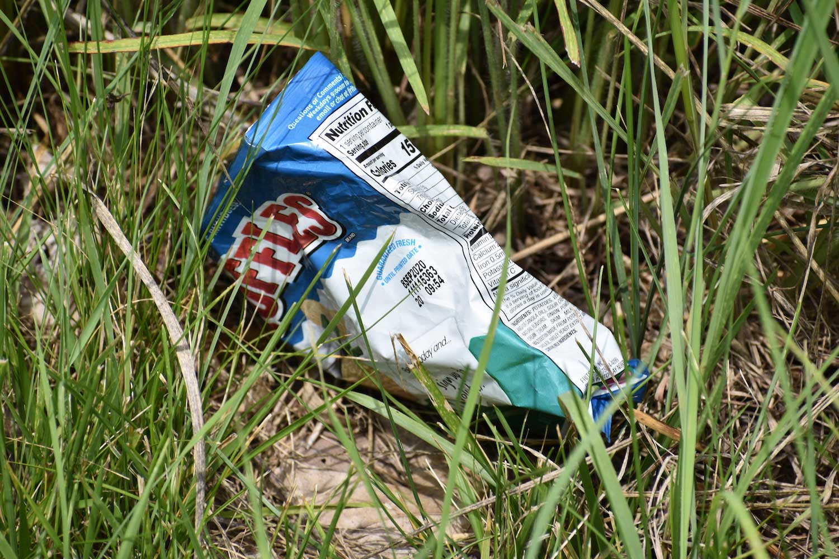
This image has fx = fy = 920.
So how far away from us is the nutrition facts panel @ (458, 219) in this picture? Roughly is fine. 33 cm.
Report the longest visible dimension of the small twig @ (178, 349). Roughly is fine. 12 cm.
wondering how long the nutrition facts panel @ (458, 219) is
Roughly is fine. 13 cm.
